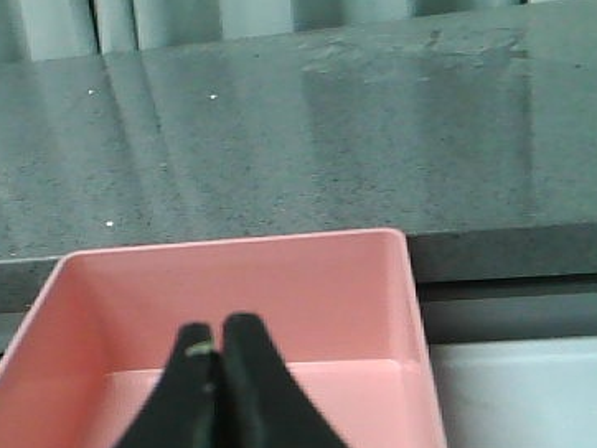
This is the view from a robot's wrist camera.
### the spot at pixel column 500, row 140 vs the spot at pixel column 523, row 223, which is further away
the spot at pixel column 500, row 140

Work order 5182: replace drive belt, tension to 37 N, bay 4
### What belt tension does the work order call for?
It calls for 37 N.

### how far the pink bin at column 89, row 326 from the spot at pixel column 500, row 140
373 mm

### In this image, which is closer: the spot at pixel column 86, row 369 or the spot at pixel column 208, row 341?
the spot at pixel column 208, row 341

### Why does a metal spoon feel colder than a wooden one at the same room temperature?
Metal conducts heat away from your hand faster than wood does.

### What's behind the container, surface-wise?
A dark grey, speckled, stone-like surface.

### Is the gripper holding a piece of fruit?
No, no fruit in view.

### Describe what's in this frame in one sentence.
Dark, blurry gripper fingers hang over an empty-looking pink bin that sits in front of a speckled dark grey slab, with pale grey-green folds or panels at the top.

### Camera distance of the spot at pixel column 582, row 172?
637 mm

